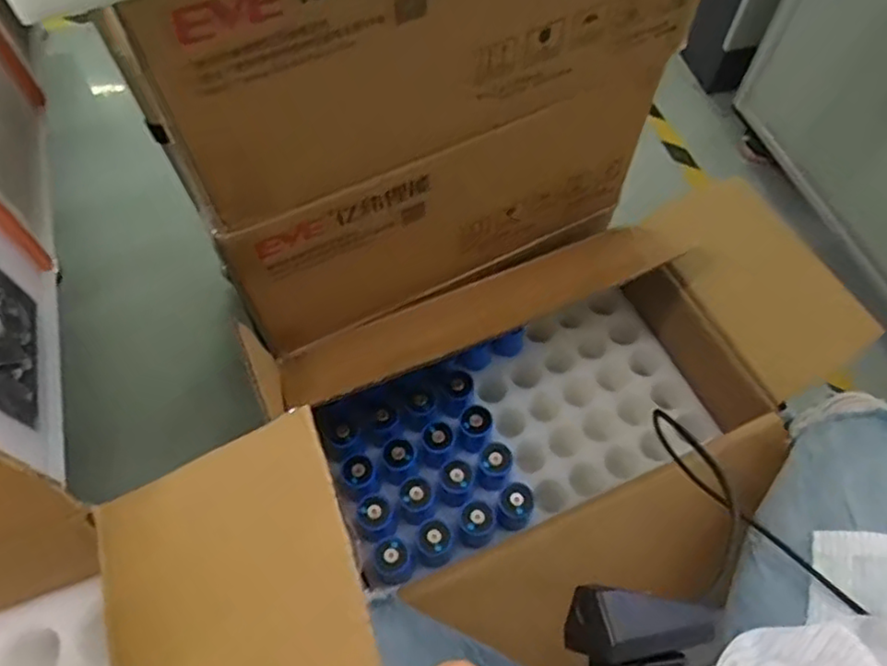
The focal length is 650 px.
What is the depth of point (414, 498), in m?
0.706
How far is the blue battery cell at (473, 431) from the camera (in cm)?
77.2
